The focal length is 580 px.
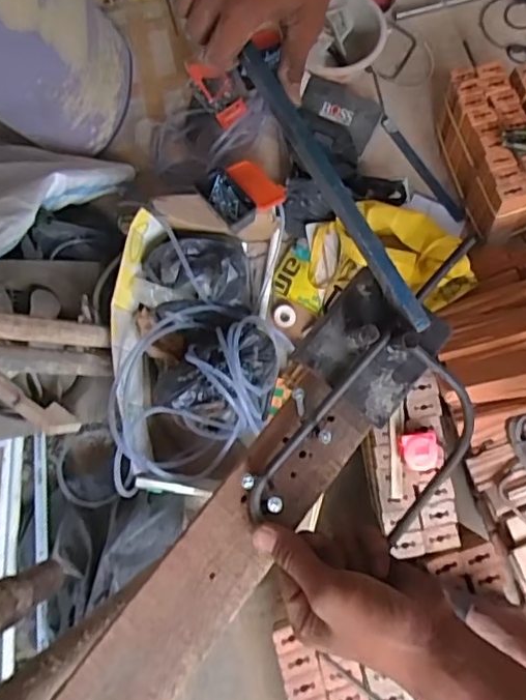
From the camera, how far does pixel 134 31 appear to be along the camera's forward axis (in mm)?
1474

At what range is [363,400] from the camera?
1.368ft

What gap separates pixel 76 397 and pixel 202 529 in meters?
0.950

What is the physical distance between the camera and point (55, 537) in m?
1.233

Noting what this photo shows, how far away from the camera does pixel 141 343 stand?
1197 mm

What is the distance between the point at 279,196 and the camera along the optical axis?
1.248 meters

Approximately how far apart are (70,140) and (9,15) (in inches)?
12.47

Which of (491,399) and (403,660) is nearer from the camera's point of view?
(403,660)

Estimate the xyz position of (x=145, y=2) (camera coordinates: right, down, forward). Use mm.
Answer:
(-332, -976, 1517)

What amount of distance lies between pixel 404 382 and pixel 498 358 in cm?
73.6

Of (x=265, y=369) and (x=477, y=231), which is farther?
(x=477, y=231)

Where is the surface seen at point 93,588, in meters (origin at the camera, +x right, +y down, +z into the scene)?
(-0.286, 0.398, 1.105)

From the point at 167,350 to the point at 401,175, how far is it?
0.715 metres

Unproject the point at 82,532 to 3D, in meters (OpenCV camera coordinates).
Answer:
(-0.340, 0.336, 1.209)

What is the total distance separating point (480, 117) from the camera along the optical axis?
1.185 meters

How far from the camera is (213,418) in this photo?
1.296m

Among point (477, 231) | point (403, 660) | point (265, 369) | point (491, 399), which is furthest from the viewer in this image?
point (477, 231)

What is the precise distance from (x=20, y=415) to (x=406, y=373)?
0.970m

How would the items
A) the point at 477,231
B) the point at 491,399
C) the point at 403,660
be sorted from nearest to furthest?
the point at 403,660, the point at 491,399, the point at 477,231

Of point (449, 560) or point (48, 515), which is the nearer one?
point (449, 560)

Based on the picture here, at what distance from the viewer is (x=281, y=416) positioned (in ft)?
1.392

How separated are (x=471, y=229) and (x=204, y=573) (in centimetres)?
118.5

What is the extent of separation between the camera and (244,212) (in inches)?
48.36
